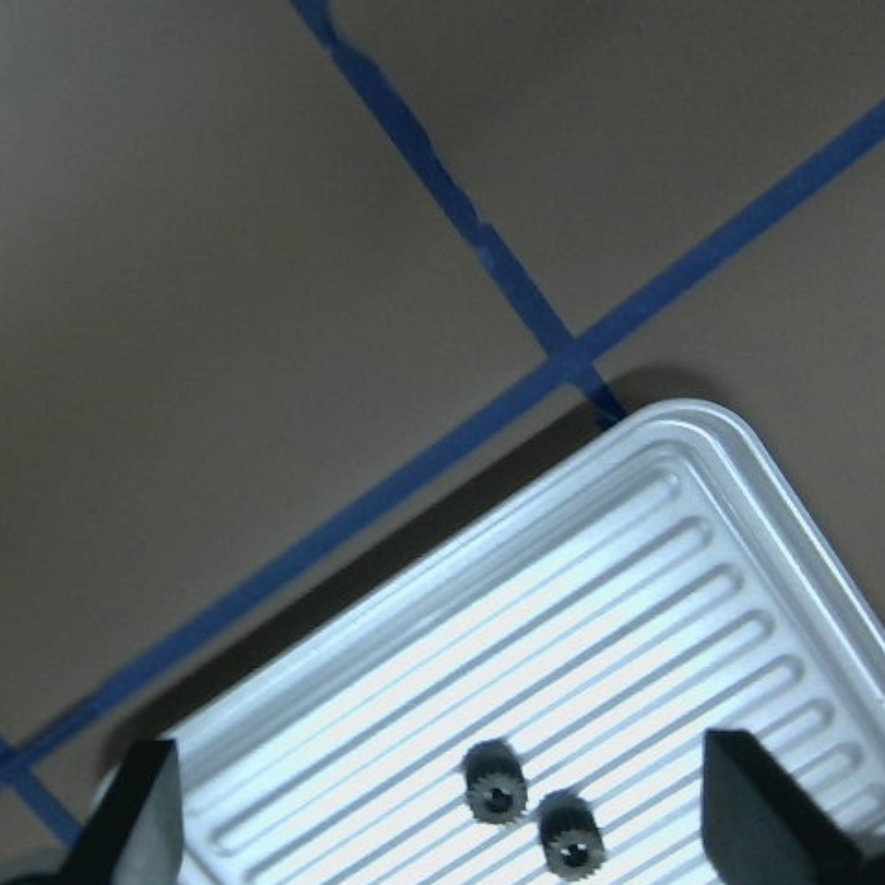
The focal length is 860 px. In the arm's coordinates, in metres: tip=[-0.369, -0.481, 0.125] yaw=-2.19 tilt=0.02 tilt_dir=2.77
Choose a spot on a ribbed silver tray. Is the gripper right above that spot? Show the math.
Ribbed silver tray: pixel (654, 597)
Going straight down, the gripper lands at: (407, 566)
Error right in the picture ≈ 0.084 m
Error up in the picture ≈ -0.013 m
Picture right, in the arm's axes = (cos(yaw), sin(yaw)) = (cos(-2.19), sin(-2.19)) = (-0.580, -0.814)
Picture up, in the arm's axes = (-sin(yaw), cos(yaw)) = (0.814, -0.580)
Move = error right × picture right + error up × picture up = 0.084 × (-0.580, -0.814) + (-0.013) × (0.814, -0.580) = (-0.059, -0.061) m
Target = tip + move = (-0.369, -0.481) + (-0.059, -0.061) = (-0.428, -0.542) m
Distance to move = √((-0.059)² + (-0.061)²) = 0.085 m
Lined up (within 0.02 m)? 0.085 ≥ 0.02, so no
